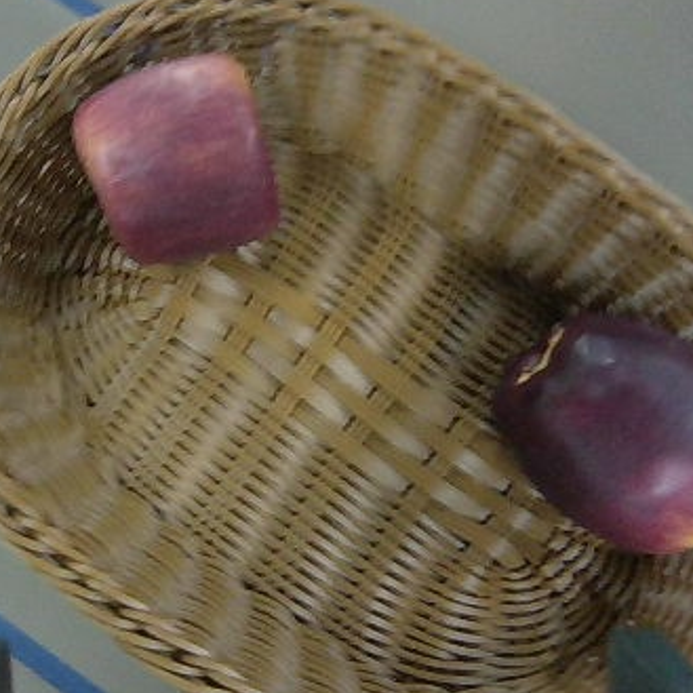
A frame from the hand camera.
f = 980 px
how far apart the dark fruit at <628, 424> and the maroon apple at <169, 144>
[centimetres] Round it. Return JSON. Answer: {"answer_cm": 18}
